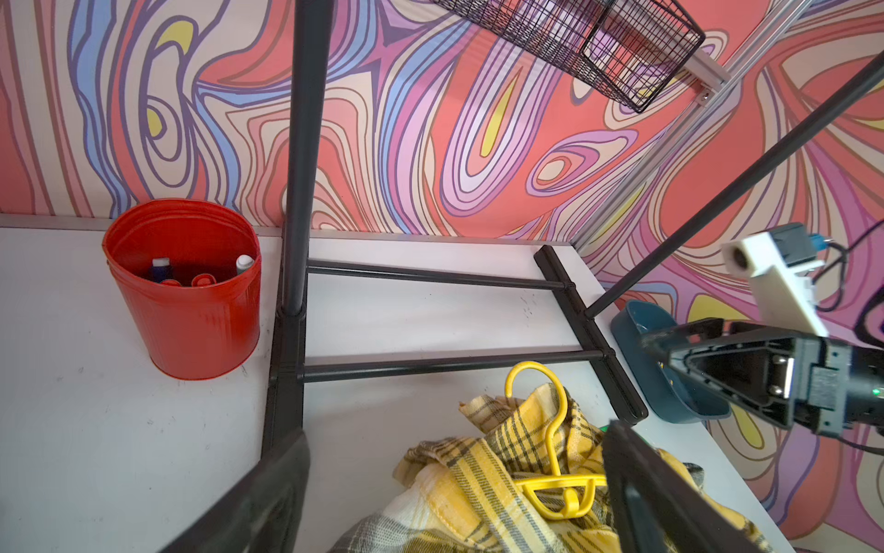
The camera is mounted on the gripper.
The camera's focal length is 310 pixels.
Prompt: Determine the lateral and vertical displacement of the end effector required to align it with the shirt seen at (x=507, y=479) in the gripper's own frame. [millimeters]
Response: Right by 39 mm; down by 106 mm.

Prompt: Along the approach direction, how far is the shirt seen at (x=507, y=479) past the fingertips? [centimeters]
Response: 5.4 cm.

